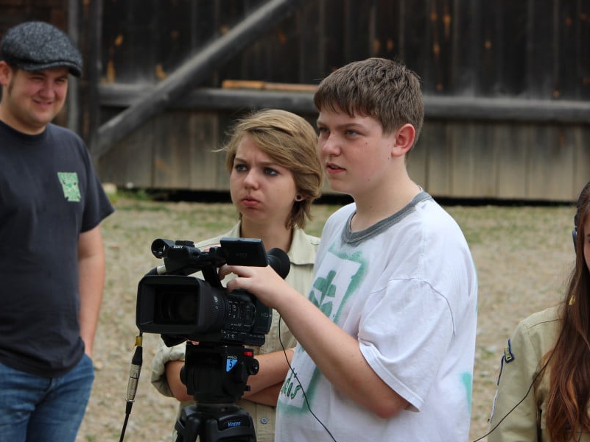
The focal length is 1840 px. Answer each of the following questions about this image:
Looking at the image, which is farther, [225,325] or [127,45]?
[127,45]

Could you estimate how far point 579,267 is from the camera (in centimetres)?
455

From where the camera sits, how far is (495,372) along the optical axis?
10.6 m

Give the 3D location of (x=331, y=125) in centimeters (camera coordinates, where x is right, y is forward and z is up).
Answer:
(8, 420, 22)

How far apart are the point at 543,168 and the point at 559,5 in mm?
1680

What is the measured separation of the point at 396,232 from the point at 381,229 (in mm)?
98

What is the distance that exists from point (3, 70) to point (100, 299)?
102 cm

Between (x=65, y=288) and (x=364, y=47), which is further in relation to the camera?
(x=364, y=47)

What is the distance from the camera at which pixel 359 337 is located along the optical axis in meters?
3.94

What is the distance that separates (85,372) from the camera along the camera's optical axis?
6489 mm

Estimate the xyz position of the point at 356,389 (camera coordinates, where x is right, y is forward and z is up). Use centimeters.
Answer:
(13, 387, -35)

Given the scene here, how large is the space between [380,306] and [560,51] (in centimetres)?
1501

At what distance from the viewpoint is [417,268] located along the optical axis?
387 cm

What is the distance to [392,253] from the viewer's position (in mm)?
4018

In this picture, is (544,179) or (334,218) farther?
(544,179)

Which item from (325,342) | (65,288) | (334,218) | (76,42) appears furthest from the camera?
(76,42)

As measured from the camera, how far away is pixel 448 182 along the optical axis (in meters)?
18.6

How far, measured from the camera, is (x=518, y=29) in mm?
18306

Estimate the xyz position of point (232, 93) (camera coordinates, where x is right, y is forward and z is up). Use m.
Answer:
(-0.59, 17.43, 1.21)

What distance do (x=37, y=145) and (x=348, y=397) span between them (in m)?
2.65

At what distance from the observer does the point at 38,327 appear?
614 centimetres

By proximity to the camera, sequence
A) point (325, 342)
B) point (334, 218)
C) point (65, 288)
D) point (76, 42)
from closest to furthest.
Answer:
point (325, 342) < point (334, 218) < point (65, 288) < point (76, 42)

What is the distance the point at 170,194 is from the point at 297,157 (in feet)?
42.2
